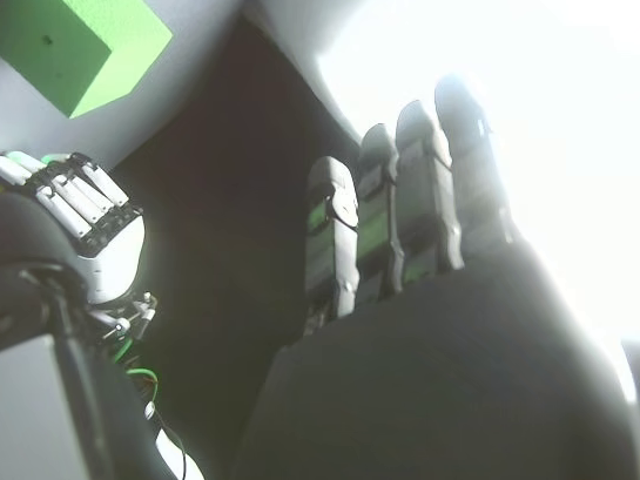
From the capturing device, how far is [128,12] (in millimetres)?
241

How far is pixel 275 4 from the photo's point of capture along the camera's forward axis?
529 millimetres

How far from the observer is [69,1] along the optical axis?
0.212 m

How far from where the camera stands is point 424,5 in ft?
1.457

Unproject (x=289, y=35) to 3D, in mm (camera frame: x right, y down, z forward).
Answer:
(-41, -284, 554)

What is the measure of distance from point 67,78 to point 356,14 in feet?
1.190

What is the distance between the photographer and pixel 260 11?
55.2 centimetres

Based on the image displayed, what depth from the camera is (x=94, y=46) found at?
0.218 m

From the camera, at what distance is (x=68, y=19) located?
0.214 meters

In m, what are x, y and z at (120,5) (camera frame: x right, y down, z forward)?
(-0.114, -0.135, 0.239)

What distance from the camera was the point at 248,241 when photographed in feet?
2.796

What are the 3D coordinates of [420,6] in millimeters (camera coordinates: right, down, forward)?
(118, -273, 447)

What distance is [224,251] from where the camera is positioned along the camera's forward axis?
860 millimetres
